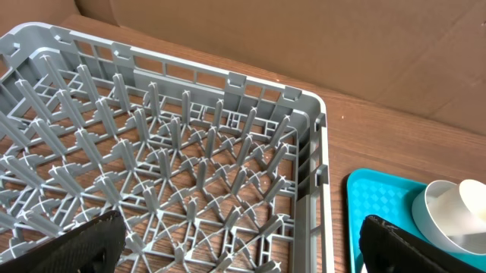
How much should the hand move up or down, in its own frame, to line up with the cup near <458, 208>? Down by 18.6 cm.
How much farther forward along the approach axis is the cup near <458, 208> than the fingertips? Around 21.3 cm.
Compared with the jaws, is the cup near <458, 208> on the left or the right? Right.
